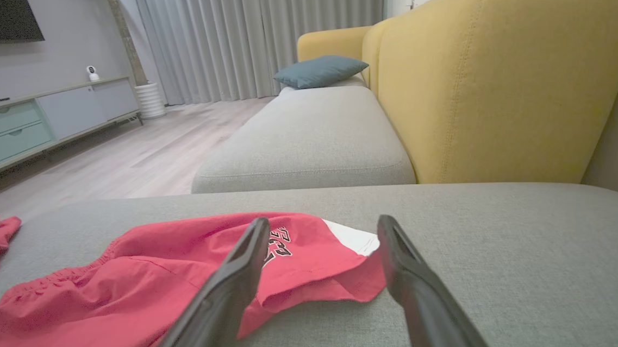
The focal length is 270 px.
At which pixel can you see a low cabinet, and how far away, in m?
(37, 117), 1.940 m

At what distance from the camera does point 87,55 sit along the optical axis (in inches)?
108.64

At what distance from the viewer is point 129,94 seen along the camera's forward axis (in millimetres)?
2805

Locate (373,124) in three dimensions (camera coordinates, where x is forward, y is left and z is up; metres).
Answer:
(0.827, -0.197, 0.147)

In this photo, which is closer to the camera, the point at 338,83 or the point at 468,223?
the point at 468,223

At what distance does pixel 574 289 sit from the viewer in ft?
0.689

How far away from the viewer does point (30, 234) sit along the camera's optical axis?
430mm

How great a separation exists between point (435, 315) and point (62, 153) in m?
3.115

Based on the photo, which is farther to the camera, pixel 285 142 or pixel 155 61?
pixel 155 61

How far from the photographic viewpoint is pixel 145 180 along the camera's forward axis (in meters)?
1.559

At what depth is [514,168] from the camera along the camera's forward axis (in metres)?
0.492

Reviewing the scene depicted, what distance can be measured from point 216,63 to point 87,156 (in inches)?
82.37

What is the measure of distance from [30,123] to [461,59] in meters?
2.619

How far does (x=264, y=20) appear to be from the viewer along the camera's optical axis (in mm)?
3457

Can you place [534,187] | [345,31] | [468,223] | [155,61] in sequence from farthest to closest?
[155,61] > [345,31] > [534,187] > [468,223]

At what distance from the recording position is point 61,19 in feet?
8.266

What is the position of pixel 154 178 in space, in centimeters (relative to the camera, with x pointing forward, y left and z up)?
(157.4, 88.9, -3.1)

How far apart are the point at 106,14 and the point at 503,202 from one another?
3.983 m
